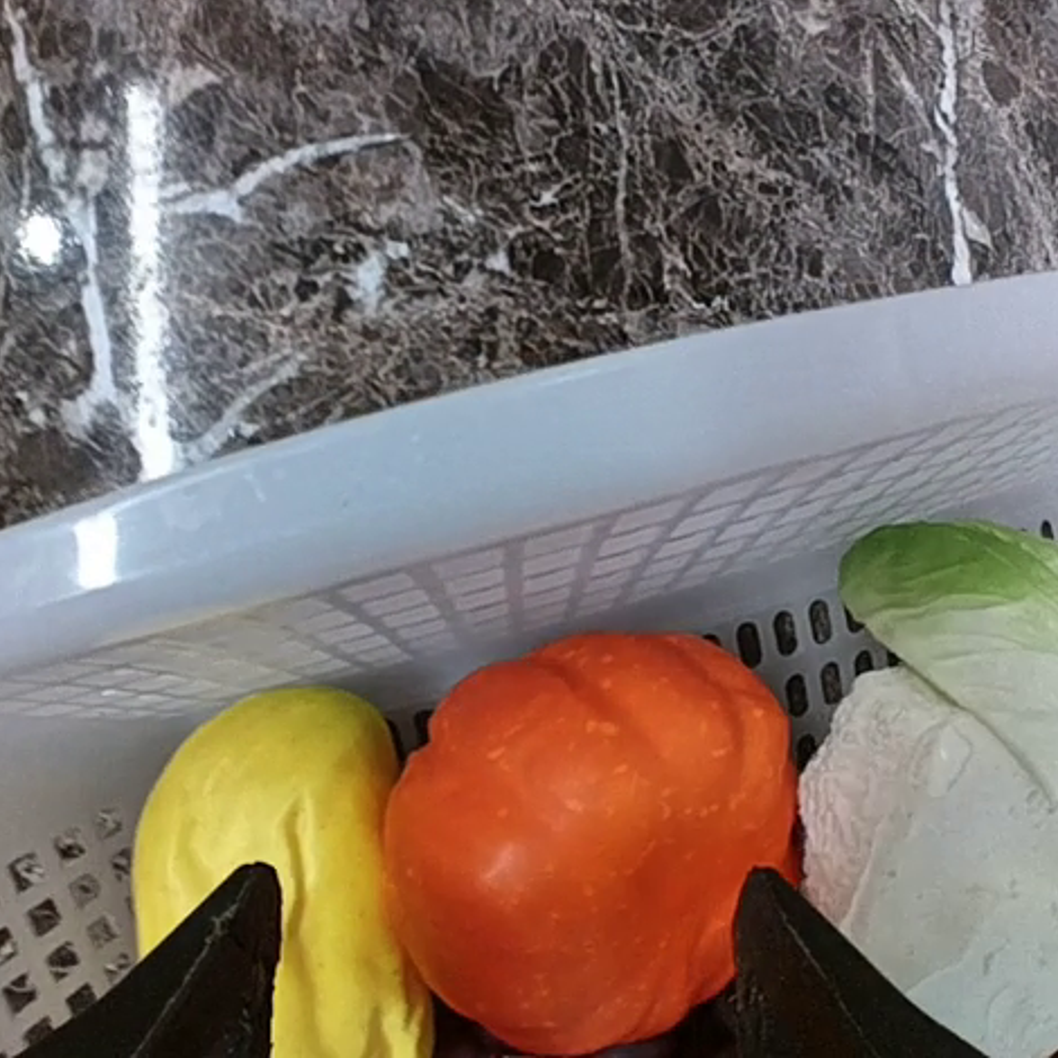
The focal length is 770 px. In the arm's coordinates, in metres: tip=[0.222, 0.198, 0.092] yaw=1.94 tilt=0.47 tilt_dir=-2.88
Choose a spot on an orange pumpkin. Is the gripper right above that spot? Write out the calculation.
Orange pumpkin: pixel (599, 788)
Spot straight below the gripper: (504, 878)
Gap right in the picture: about 0.014 m
Gap up in the picture: about 0.013 m
Picture right, in the arm's axes = (cos(yaw), sin(yaw)) = (cos(1.94), sin(1.94)) = (-0.361, 0.933)
Picture up, in the arm's axes = (-sin(yaw), cos(yaw)) = (-0.933, -0.361)
Move = gap right * picture right + gap up * picture up = 0.014 * (-0.361, 0.933) + 0.013 * (-0.933, -0.361) = (-0.017, 0.008) m
Goal = tip + move = (0.222, 0.198) + (-0.017, 0.008) = (0.205, 0.206) m
Distance to move = sqrt((-0.017)^2 + 0.008^2) = 0.019 m
Lined up (within 0.02 m)? 0.019 < 0.02, so yes
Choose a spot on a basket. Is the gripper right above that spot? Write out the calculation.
Basket: pixel (325, 530)
Spot straight below the gripper: (504, 878)
Gap right in the picture: about -0.018 m
Gap up in the picture: about 0.050 m
Picture right, in the arm's axes = (cos(yaw), sin(yaw)) = (cos(1.94), sin(1.94)) = (-0.361, 0.933)
Picture up, in the arm's axes = (-sin(yaw), cos(yaw)) = (-0.933, -0.361)
Move = gap right * picture right + gap up * picture up = -0.018 * (-0.361, 0.933) + 0.050 * (-0.933, -0.361) = (-0.040, -0.035) m
Goal = tip + move = (0.222, 0.198) + (-0.040, -0.035) = (0.182, 0.163) m
Distance to move = sqrt((-0.040)^2 + (-0.035)^2) = 0.053 m
Lined up (within 0.02 m)? 0.053 >= 0.02, so no
